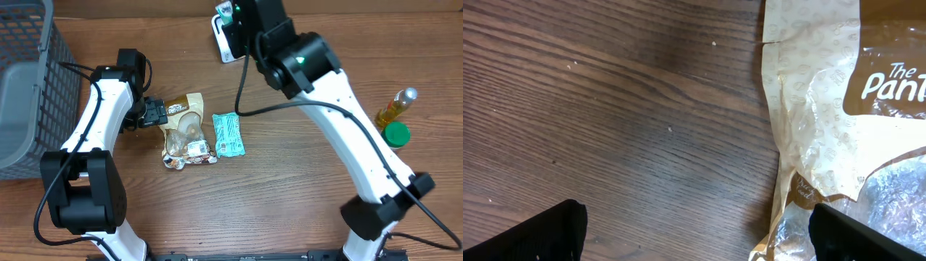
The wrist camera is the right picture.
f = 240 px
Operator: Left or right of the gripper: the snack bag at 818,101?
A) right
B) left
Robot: A)
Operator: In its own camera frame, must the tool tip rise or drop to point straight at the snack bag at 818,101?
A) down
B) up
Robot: B)
